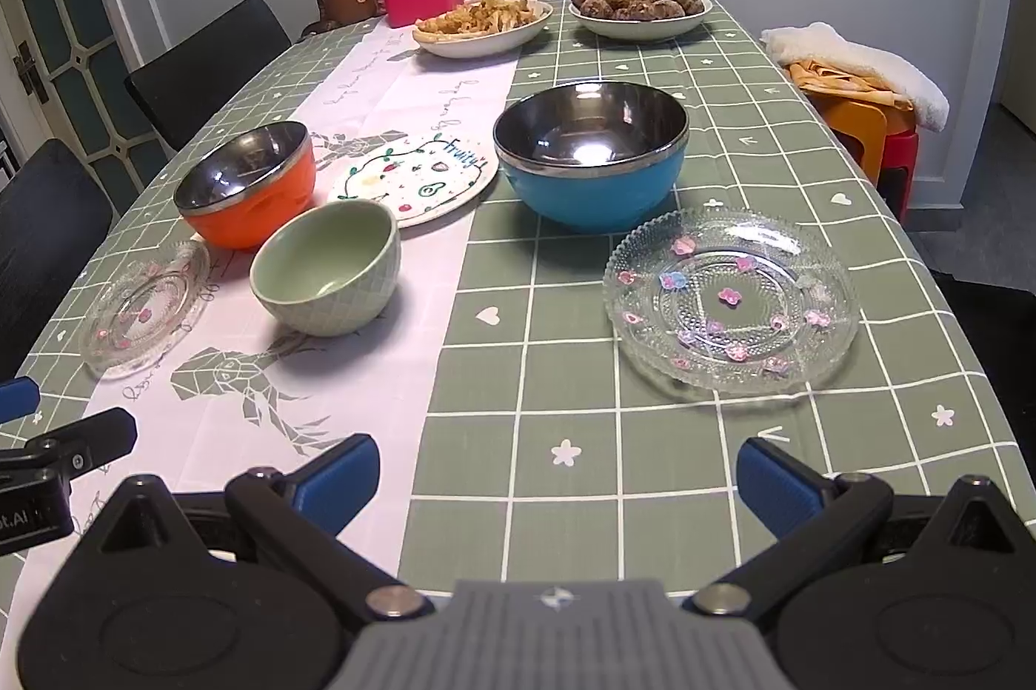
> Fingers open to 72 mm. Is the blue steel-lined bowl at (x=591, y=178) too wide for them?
Yes
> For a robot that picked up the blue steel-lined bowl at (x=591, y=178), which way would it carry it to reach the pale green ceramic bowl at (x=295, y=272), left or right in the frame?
left
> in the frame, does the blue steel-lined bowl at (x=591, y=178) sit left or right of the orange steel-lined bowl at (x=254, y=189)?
right
